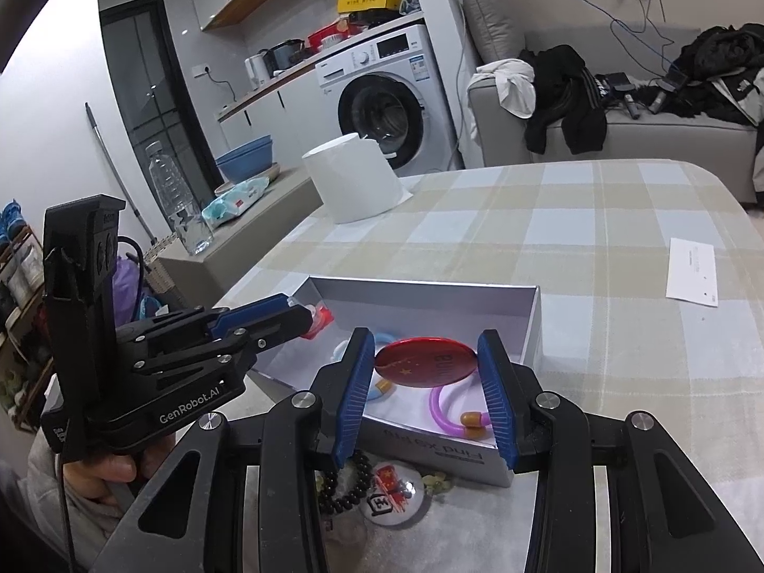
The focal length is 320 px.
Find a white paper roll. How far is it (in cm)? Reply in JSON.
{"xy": [349, 170], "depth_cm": 45.4}
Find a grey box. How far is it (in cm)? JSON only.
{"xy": [398, 426], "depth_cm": 12.3}
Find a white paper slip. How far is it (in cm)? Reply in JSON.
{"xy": [691, 282], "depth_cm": 20.4}
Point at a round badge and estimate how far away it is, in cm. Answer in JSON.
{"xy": [393, 500], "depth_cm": 14.1}
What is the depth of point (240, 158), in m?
0.656
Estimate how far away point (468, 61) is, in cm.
117.3
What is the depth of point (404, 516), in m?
0.132
